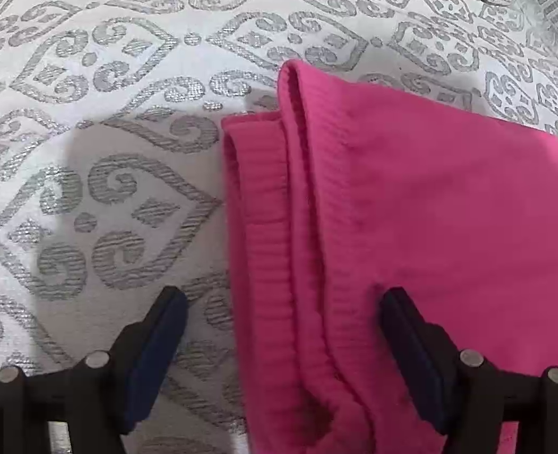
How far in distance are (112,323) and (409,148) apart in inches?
5.86

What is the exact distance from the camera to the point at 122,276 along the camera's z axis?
11.6 cm

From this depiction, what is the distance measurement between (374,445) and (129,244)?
0.117 metres

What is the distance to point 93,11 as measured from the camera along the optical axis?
0.519 feet

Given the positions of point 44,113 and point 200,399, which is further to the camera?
point 44,113

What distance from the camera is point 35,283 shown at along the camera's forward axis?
106 mm

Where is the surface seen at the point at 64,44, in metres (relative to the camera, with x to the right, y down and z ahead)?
(-0.135, -0.112, 0.151)

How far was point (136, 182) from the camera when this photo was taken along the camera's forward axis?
0.437 ft

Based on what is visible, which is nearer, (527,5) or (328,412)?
(328,412)

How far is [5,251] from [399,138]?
0.188 metres

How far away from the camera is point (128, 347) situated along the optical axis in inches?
3.10

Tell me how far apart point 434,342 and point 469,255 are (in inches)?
2.81

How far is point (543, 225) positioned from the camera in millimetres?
153

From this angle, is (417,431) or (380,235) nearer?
(417,431)

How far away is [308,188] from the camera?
0.122 metres

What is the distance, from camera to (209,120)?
15.4 centimetres

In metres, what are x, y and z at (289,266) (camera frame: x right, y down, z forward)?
(0.004, 0.014, 0.113)
